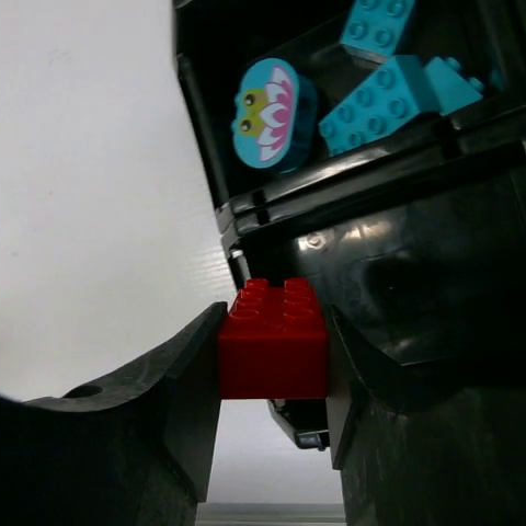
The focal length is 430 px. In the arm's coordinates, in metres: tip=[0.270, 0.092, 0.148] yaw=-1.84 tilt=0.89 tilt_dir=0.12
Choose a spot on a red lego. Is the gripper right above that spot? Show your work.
Red lego: pixel (273, 339)
Going straight down, the gripper lands at: (274, 315)
Offset right in the picture ≈ 0.012 m
Offset up in the picture ≈ -0.001 m
Picture right, in the arm's axes = (cos(yaw), sin(yaw)) = (cos(-1.84), sin(-1.84)) = (-0.266, -0.964)
Picture up, in the arm's axes = (-sin(yaw), cos(yaw)) = (0.964, -0.266)
Move = offset right * picture right + offset up * picture up = 0.012 * (-0.266, -0.964) + (-0.001) * (0.964, -0.266) = (-0.004, -0.011) m
Target = tip + move = (0.270, 0.092) + (-0.004, -0.011) = (0.266, 0.081) m
Distance to move = sqrt((-0.004)^2 + (-0.011)^2) = 0.012 m
Lined up (within 0.02 m)? 0.012 < 0.02, so yes
